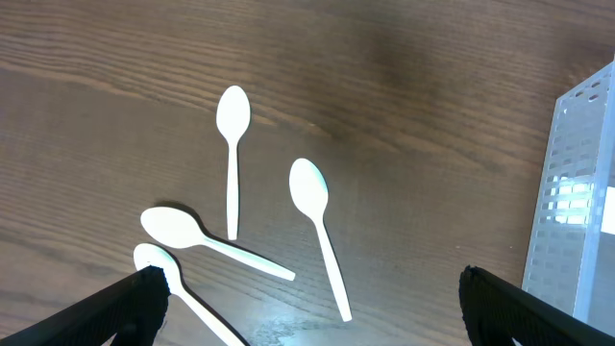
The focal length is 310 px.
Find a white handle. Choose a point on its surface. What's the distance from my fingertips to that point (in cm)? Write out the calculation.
Where the fingertips would meet: at (306, 284), depth ≈ 9.5 cm
White handle: at (332, 265), depth ≈ 31.5 cm
Forward = object depth − fingertip depth = 31.5 − 9.5 = 22.0 cm
Right of the fingertips ≈ 2.3 cm
Down from the fingertips ≈ 5.9 cm
Distance = √(forward² + right² + down²) = √(22.0² + 2.3² + 5.9²) = 22.9 cm
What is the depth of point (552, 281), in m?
0.257
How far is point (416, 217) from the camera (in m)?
0.317
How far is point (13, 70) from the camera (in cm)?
37.3
